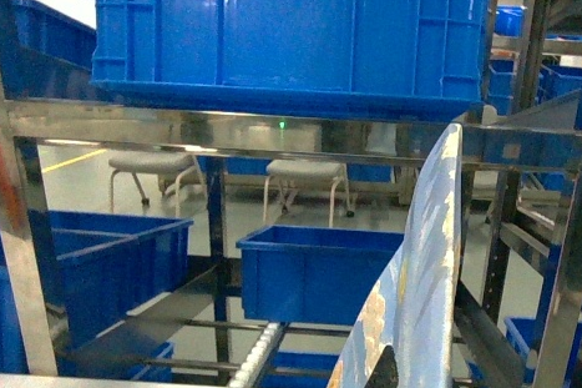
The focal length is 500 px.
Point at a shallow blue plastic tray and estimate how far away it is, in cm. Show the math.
Location: (330, 25)
Endpoints: (99, 27), (484, 27)
Apparent size = 484 - 99 = 385 px
True size ≈ 39.3 cm
Distance from the camera = focal length · true size / apparent size = 500 · 39.3 / 385 = 51.0 cm
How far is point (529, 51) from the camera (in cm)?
106.3
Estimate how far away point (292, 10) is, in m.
0.501
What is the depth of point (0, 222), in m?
0.572
